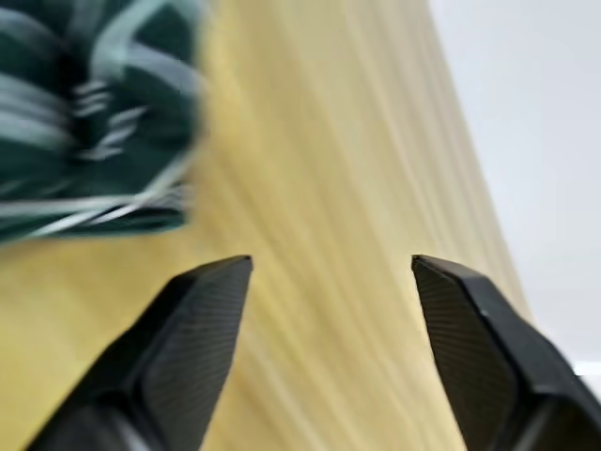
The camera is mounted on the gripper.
- How far away from the viewer does the spot at [179, 412] sit (cm)? Roughly is fine.
- 6 cm
- What depth would a depth sensor at the camera report for the spot at [496, 89] (cm)? Roughly is fine.
- 50 cm
- Let me know the depth of the spot at [430, 272]. (in cm) Roughly is fine.
- 8 cm
- Which is closest to the camera between the spot at [490, 304] and the spot at [52, 256]?
- the spot at [490, 304]
- How far is the spot at [203, 285] from me, looking through this camera (cm)? Roughly is fine.
- 7 cm
- How far back from the lens is the spot at [554, 249] (cm)? Roughly is fine.
- 58 cm
- Next, the distance between the spot at [554, 249] and the spot at [52, 256]. (in cm) Roughly is fine.
- 77 cm
